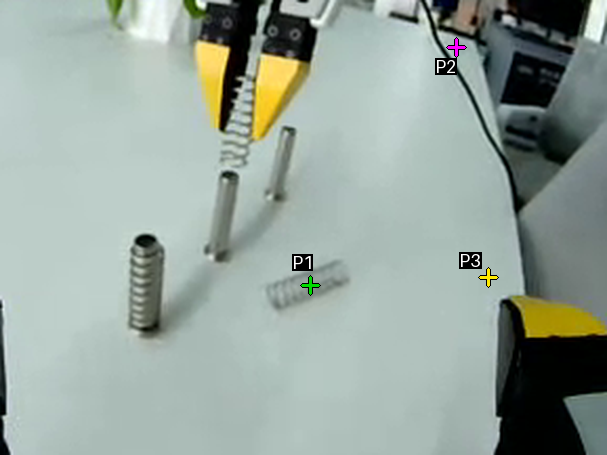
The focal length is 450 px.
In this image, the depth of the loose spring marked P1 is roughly 27.1 centimetres.
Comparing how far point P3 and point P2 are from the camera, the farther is point P2.
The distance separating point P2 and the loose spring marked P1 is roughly 124.7 centimetres.
